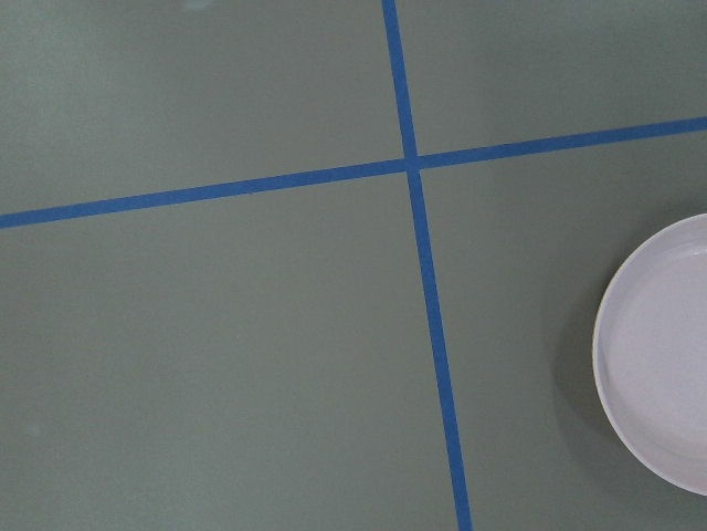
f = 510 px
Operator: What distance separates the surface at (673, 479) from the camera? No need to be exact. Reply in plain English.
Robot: About 14 inches from the camera.
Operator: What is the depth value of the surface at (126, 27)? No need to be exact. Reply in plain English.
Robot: 15 inches.
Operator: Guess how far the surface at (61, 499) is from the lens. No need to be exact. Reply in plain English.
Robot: The surface at (61, 499) sits about 15 inches away.
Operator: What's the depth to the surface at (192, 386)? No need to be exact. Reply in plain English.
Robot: Close to 15 inches.
